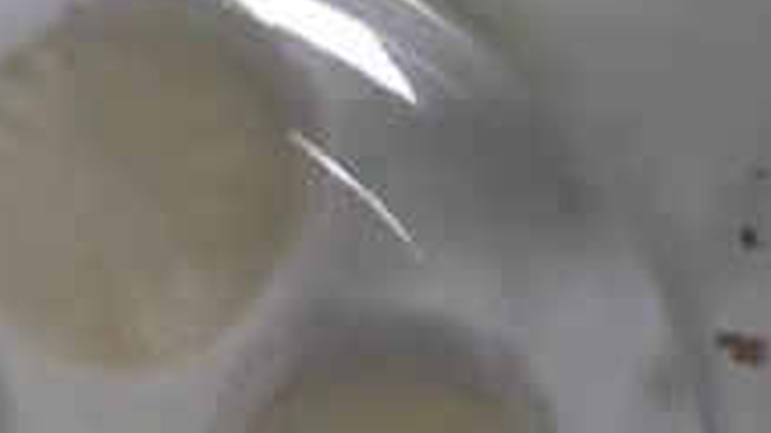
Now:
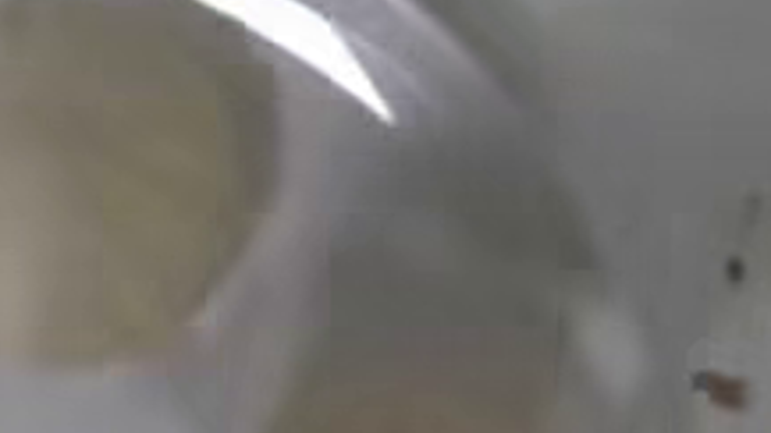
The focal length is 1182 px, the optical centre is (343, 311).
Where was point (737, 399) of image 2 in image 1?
[759, 357]
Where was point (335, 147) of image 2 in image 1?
[374, 143]
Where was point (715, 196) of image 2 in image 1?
[727, 169]
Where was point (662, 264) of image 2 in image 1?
[680, 235]
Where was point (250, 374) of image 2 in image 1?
[302, 357]
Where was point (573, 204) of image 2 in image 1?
[593, 182]
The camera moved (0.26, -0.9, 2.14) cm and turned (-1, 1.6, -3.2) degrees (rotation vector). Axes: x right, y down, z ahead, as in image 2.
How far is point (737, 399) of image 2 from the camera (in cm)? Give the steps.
In image 1: (759, 357)
Lens distortion: small
With the camera's turn undone = (759, 357) rotated by (1, -1.6, 3.2) degrees = (719, 358)
Parallax in y = 358 − 399 = -41 px
Pixels from centre = 358 − 311 = 47 px
Depth = (focal length × move down − pixels from centre × move ahead) / parallax = (1182 × (-0.9) − 47 × 2.14) / (-41) = (-1063.8 − 100.58) / (-41) = -1164.38 / (-41) = 28.4 cm
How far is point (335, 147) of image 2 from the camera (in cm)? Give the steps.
In image 1: (374, 143)
Lens distortion: small
With the camera's turn undone = (374, 143) rotated by (1, -1.6, 3.2) degrees = (351, 123)
Parallax in y = 123 − 147 = -24 px
Pixels from centre = 123 − 311 = -188 px
Depth = (focal length × move down − pixels from centre × move ahead) / parallax = (1182 × (-0.9) − (-188) × 2.14) / (-24) = (-1063.8 − (-402.32)) / (-24) = -661.48 / (-24) = 27.6 cm
